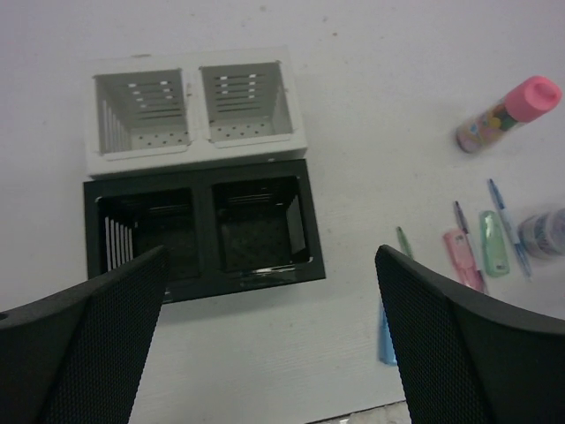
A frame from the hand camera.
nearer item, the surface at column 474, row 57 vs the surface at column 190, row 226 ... surface at column 190, row 226
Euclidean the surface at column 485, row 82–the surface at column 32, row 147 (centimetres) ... 62
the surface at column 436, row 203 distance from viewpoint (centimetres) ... 46
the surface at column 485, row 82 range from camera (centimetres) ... 51
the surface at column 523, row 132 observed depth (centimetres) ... 50
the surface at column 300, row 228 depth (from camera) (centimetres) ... 32
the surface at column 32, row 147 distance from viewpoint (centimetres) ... 40
